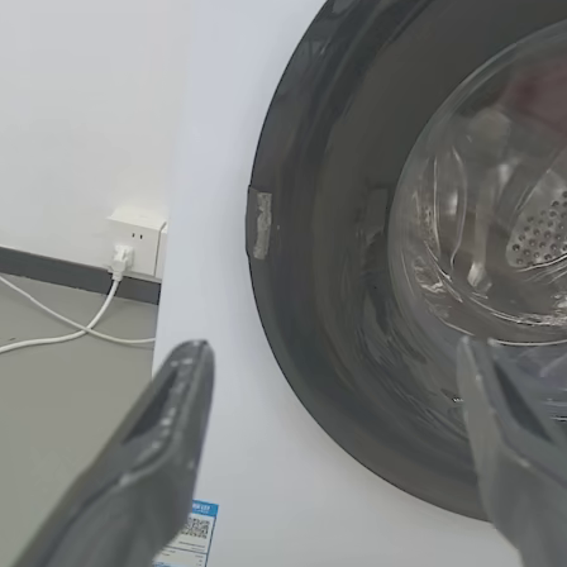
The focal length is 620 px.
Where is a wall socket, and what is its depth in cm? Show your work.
Location: (132, 224)
Endpoints: (136, 210), (136, 275)
Size in the image = 275 − 210 = 65 px
Actual size ≈ 11.9 cm
Depth = focal length × actual size ÷ size in the image = 620 × 11.9 ÷ 65 = 113.5 cm
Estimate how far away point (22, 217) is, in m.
1.130
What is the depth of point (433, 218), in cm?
46.9
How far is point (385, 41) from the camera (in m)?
0.370
